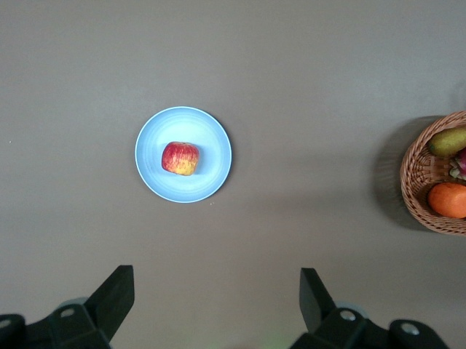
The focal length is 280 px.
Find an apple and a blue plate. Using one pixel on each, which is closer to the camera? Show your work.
Apple: pixel (180, 158), depth ≈ 52.9 cm
Blue plate: pixel (211, 171), depth ≈ 59.9 cm
Depths: 52.9 < 59.9
Closer to the camera: apple
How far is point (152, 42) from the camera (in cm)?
56.5
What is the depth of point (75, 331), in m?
0.092
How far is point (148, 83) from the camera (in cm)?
57.8
